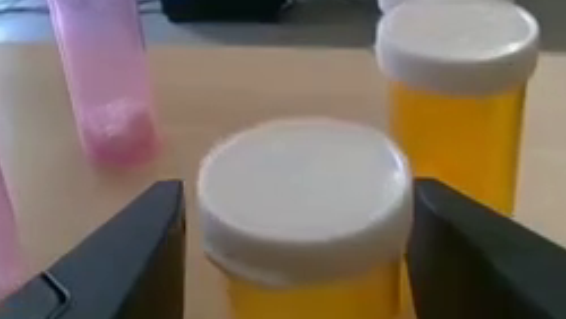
The estimated width of the white cap located at (218, 243) is 1.0 inches.
